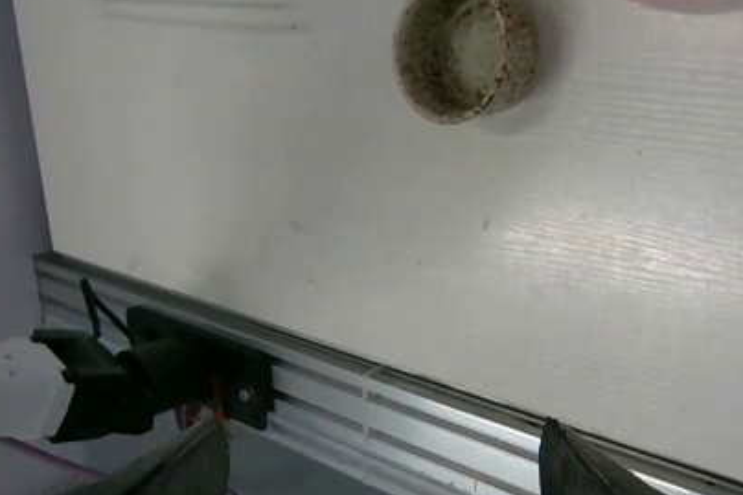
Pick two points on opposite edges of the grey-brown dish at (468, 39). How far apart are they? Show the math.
Real span ≈ 7.5 cm
Opposite edges: (396, 47), (536, 47)
Apparent span = 536 − 396 = 140 px
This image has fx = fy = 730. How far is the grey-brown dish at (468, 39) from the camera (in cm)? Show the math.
Depth = focal length × real span / apparent span = 730 × 7.5 / 140 = 39.1 cm
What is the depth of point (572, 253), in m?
0.399
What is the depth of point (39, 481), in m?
0.882
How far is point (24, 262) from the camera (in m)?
0.803
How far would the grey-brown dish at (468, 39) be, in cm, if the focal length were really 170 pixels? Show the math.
Depth = focal length × real span / apparent span = 170 × 7.5 / 140 = 9.1 cm
